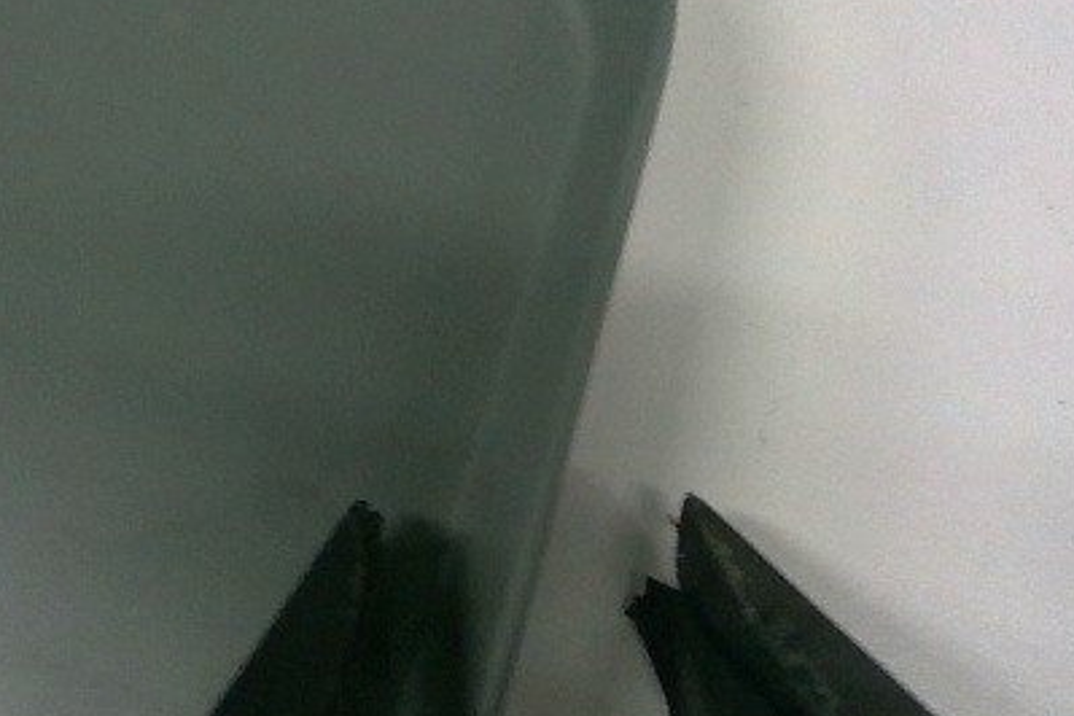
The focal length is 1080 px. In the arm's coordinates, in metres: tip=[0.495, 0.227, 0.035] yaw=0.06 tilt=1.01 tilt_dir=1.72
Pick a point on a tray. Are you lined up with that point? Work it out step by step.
Tray: pixel (25, 222)
Where the gripper would land if lowered vertically: (514, 534)
Offset right in the picture ≈ -0.055 m
Offset up in the picture ≈ 0.036 m
Picture right, in the arm's axes = (cos(yaw), sin(yaw)) = (cos(0.06), sin(0.06)) = (0.998, 0.060)
Picture up, in the arm's axes = (-sin(yaw), cos(yaw)) = (-0.060, 0.998)
Move = offset right · picture right + offset up · picture up = -0.055 · (0.998, 0.060) + 0.036 · (-0.060, 0.998) = (-0.057, 0.033) m
Target = tip + move = (0.495, 0.227) + (-0.057, 0.033) = (0.438, 0.260) m
Length of the move = √((-0.057)² + 0.033²) = 0.066 m
Lined up (within 0.02 m)? 0.066 ≥ 0.02, so no
